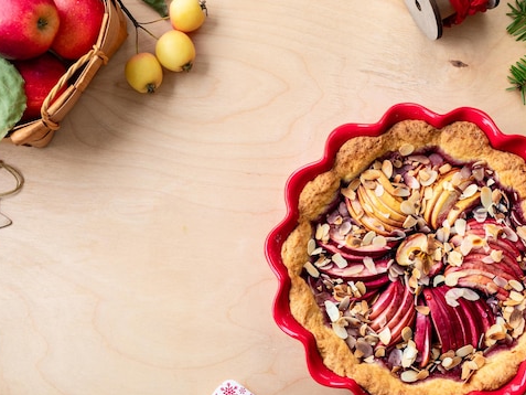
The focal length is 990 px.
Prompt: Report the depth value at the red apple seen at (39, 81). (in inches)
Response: 34 inches

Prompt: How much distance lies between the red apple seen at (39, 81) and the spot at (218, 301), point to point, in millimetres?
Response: 255 millimetres

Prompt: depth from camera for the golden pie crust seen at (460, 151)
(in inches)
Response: 34 inches

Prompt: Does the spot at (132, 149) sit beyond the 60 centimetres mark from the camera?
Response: yes

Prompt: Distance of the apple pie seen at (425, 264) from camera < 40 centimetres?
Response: no

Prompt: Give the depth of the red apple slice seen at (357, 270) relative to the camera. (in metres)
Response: 0.87 metres

